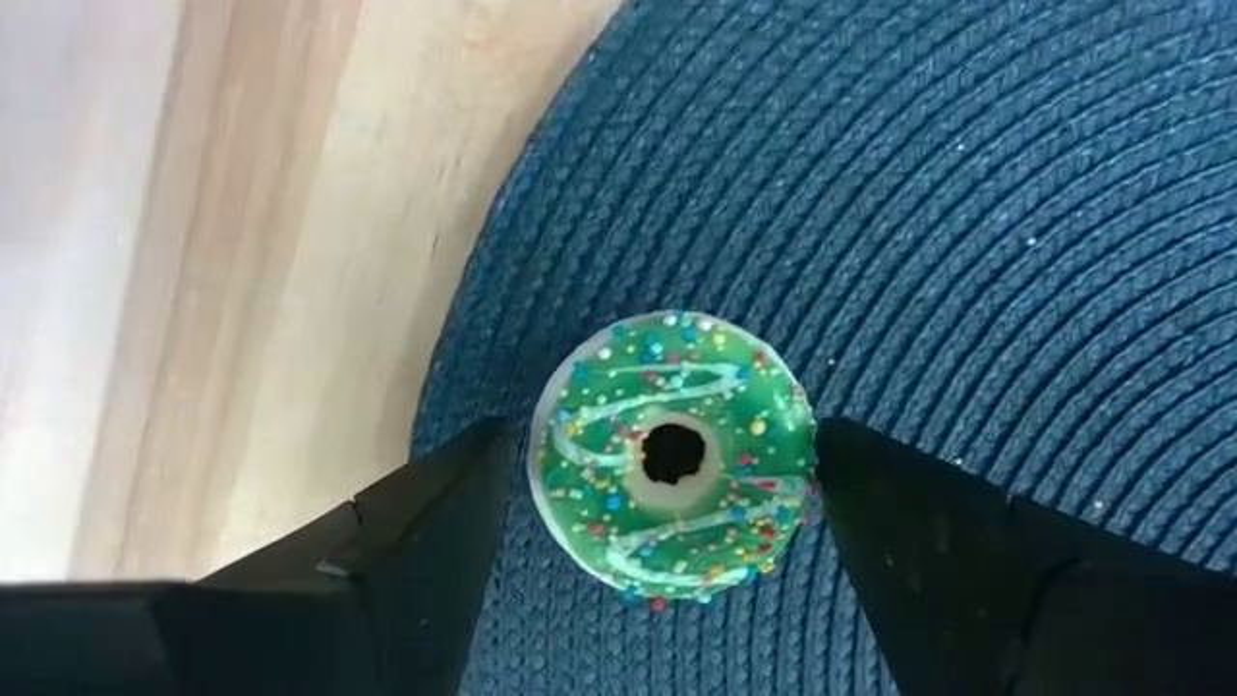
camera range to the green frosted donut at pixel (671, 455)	0.108m.
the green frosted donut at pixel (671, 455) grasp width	0.047m.
